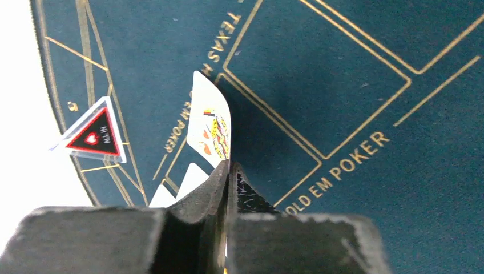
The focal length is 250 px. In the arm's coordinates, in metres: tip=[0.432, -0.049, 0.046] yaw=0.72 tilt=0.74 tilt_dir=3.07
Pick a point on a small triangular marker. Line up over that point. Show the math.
Small triangular marker: at (91, 138)
Where the gripper would land: (255, 150)
Offset right in the image ≈ -0.162 m
Offset up in the image ≈ -0.018 m (measured in the arm's xy plane; from this camera angle, the point appears above the landing spot)
Image right, in the arm's axes = (cos(yaw), sin(yaw)) = (cos(0.72), sin(0.72)) = (0.752, 0.659)
Image up, in the arm's axes = (-sin(yaw), cos(yaw)) = (-0.659, 0.752)
Move = offset right * image right + offset up * image up = -0.162 * (0.752, 0.659) + (-0.018) * (-0.659, 0.752) = (-0.110, -0.120) m
New position = tip + move = (0.432, -0.049) + (-0.110, -0.120) = (0.322, -0.169) m
Distance to move = sqrt((-0.110)^2 + (-0.120)^2) = 0.163 m
Already lined up (within 0.02 m)? 0.163 >= 0.02, so no
